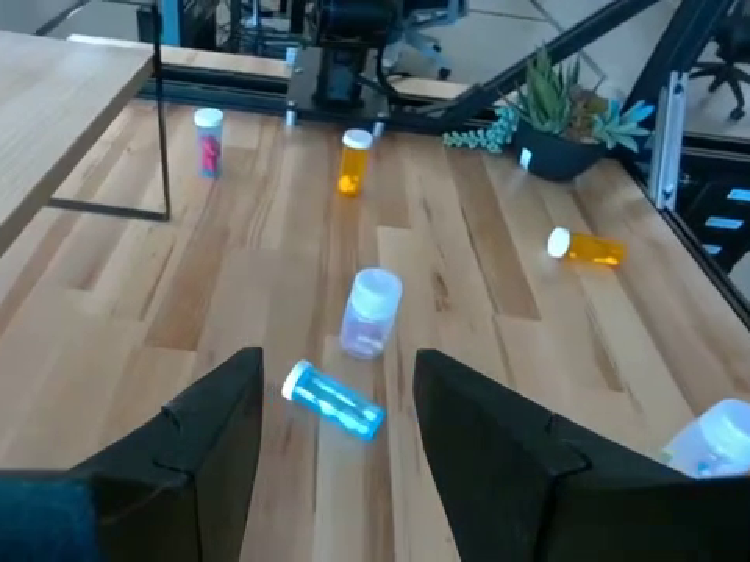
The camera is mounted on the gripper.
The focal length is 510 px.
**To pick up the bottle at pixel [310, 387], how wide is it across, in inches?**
Approximately 0.9in.

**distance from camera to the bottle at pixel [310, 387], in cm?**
Around 31.9cm.

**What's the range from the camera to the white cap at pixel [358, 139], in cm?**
I'd estimate 48.3cm.

